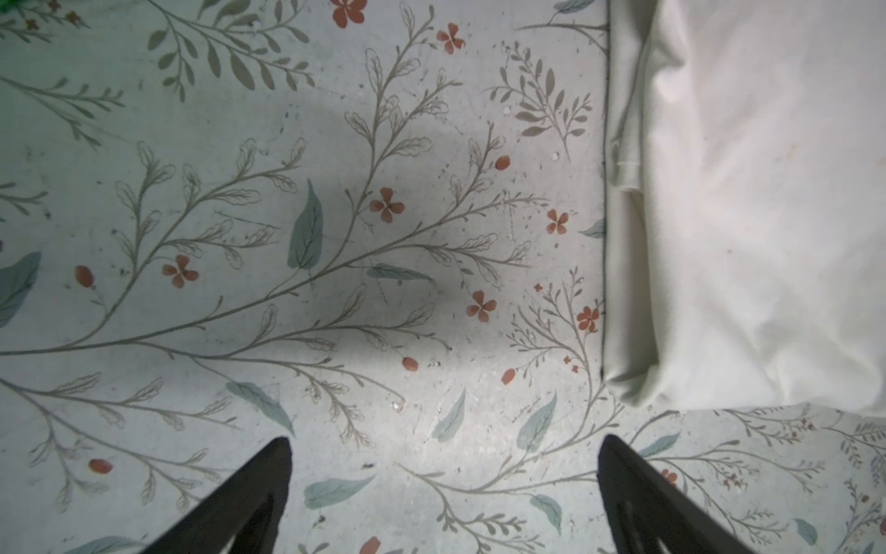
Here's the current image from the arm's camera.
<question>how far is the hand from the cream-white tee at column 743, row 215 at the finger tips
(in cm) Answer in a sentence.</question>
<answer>Distance from the claw tips to the cream-white tee at column 743, row 215 is estimated at 19.3 cm.</answer>
